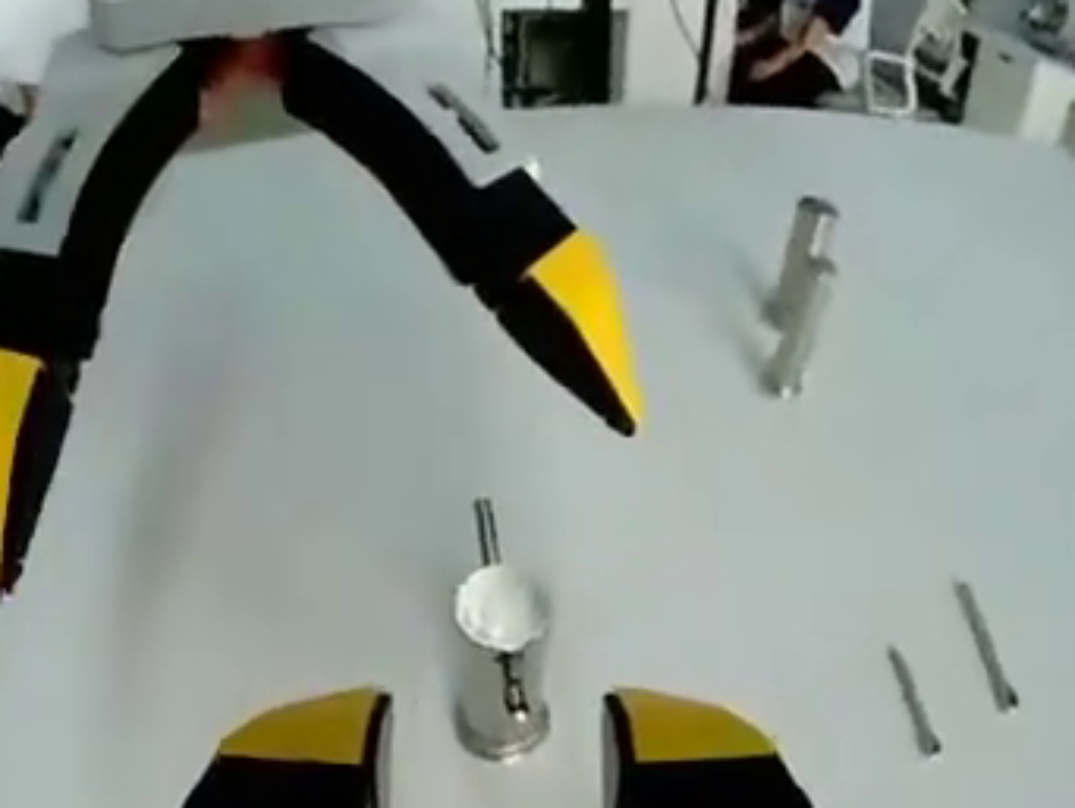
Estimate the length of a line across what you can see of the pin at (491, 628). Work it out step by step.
Real span: about 1.6 cm
Edge pixels: (457, 629), (545, 627)
Span in pixels = sqrt((545 - 457)^2 + (629 - 627)^2) = 88 px
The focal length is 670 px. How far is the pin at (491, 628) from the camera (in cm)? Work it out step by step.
Distance from the camera = focal length * real span / span in pixels = 670 * 1.6 / 88 = 12.2 cm
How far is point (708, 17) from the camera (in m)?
1.550
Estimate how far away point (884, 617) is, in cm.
18.0
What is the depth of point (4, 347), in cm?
11.4
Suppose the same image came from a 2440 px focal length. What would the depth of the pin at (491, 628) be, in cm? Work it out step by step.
Distance from the camera = focal length * real span / span in pixels = 2440 * 1.6 / 88 = 44.4 cm
